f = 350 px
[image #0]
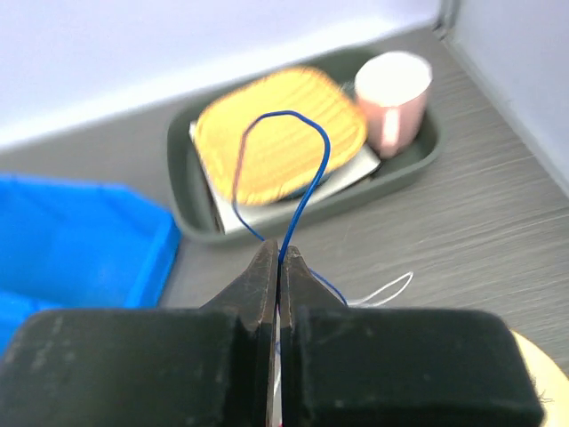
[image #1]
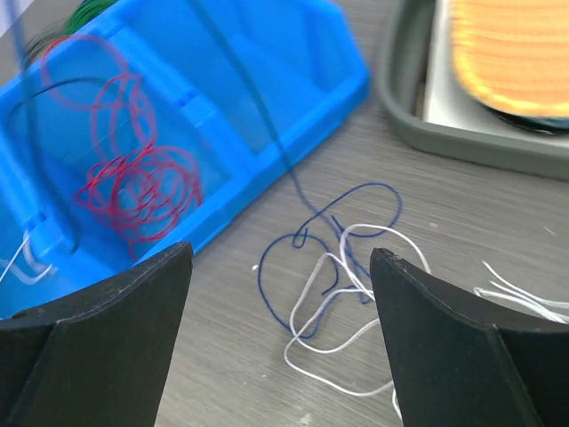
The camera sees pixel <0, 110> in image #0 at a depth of 62.7 centimeters.
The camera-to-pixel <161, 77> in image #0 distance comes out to 63.6 centimeters.
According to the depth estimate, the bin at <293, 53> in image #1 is 40.0 centimeters from the camera.
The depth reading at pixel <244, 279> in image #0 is 10.1 centimeters.
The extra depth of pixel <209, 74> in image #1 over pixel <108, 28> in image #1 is 10.0 centimeters.
